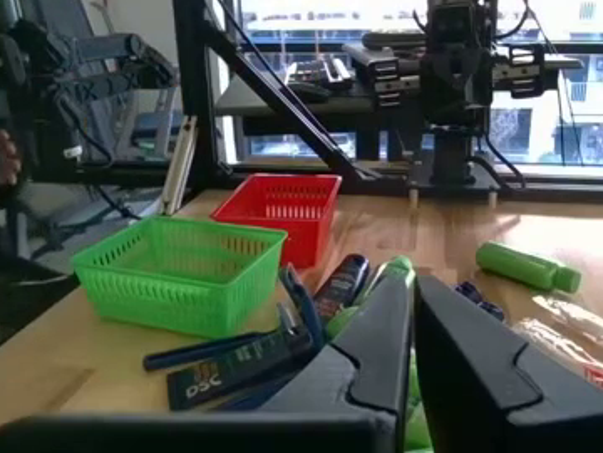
Operator: For this photo, is the point at x=57, y=42 or the point at x=275, y=15 closer to the camera? Reply in plain English.
Robot: Measured from the camera, the closer of the point at x=57, y=42 and the point at x=275, y=15 is the point at x=57, y=42.
Operator: Measured from the camera, is the point at x=446, y=27 farther than the point at x=577, y=287?
Robot: Yes.
Operator: Looking at this photo, what's the depth of the point at x=218, y=155? A rough figure will do. Reply in plain English.
Robot: From the lens, the point at x=218, y=155 is about 80 centimeters away.
